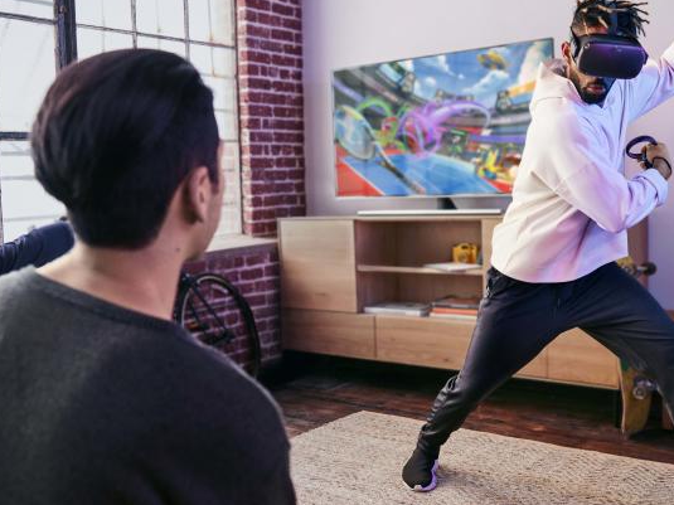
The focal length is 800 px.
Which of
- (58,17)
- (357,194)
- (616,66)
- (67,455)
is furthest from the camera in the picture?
(357,194)

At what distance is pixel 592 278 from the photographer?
255cm

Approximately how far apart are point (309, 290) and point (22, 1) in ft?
6.81

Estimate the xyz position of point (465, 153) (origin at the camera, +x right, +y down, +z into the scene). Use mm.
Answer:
(651, -509, 4147)

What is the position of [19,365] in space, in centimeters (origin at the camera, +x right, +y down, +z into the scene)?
(-27, 10, 66)

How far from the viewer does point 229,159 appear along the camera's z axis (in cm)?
469

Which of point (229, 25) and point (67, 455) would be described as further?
point (229, 25)

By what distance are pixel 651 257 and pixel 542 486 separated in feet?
5.06

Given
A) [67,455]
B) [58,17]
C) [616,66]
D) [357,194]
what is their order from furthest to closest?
[357,194] → [58,17] → [616,66] → [67,455]

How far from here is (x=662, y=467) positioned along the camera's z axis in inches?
119

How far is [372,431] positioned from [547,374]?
0.86m

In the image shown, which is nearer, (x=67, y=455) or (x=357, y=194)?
(x=67, y=455)

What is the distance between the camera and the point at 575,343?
3661 millimetres

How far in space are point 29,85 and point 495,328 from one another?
237 cm

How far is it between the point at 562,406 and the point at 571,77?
6.40ft

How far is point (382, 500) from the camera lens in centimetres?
276

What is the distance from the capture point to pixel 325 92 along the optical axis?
16.0 ft

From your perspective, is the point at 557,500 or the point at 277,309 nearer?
the point at 557,500

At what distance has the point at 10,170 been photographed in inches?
138

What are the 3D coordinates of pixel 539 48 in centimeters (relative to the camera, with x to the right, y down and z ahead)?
(95, -97, 387)

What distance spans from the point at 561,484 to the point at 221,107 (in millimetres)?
2802

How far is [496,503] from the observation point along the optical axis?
2.70 meters

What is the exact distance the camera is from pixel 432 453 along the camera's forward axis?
2.84 metres
